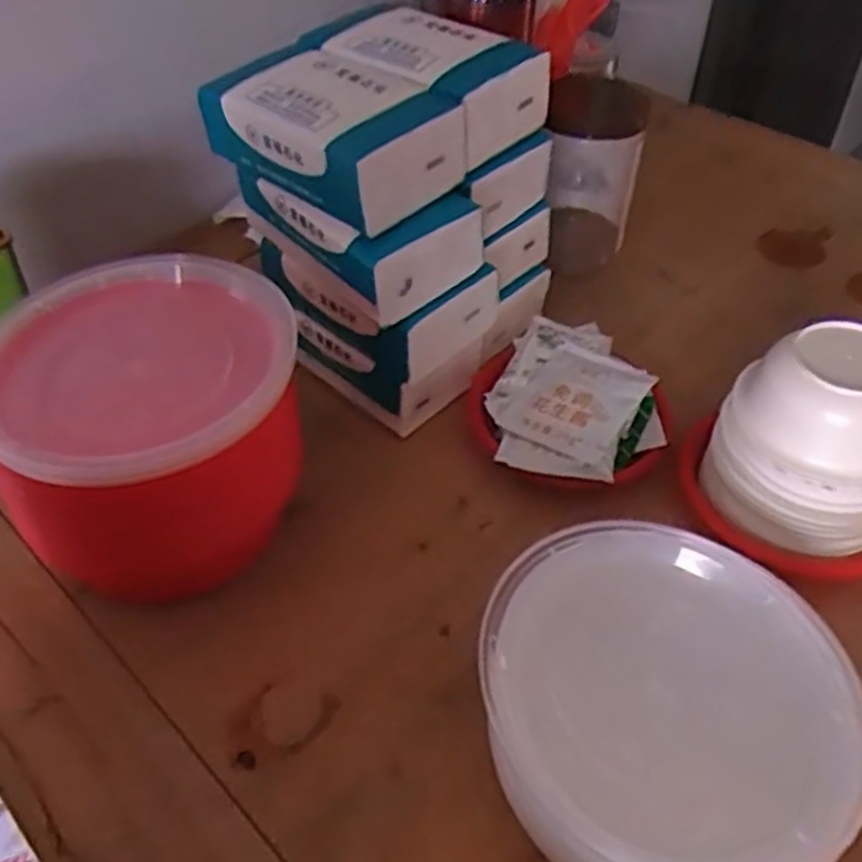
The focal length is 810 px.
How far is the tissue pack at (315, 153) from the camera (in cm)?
53.0
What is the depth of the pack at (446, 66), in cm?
57.4
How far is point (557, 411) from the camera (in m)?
0.57
